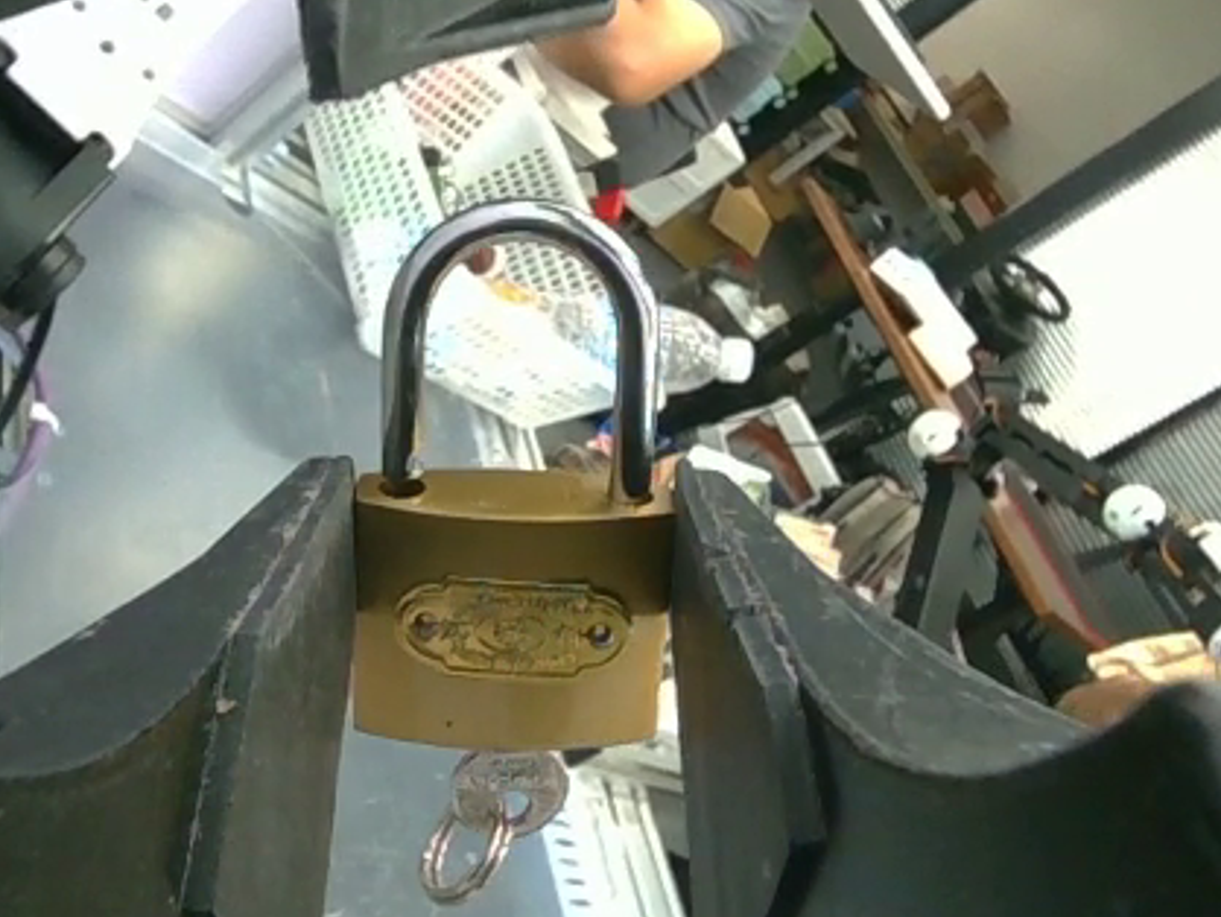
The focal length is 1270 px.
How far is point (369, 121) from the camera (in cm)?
88.7
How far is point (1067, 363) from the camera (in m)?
4.073
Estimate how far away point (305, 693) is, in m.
0.103
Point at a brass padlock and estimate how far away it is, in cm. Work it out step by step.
Position in the image: (512, 559)
Endpoints: (366, 476), (652, 476)
Apparent size = 652 - 366 = 286 px
True size ≈ 3.2 cm
Distance = focal length · true size / apparent size = 1270 · 3.2 / 286 = 14.2 cm
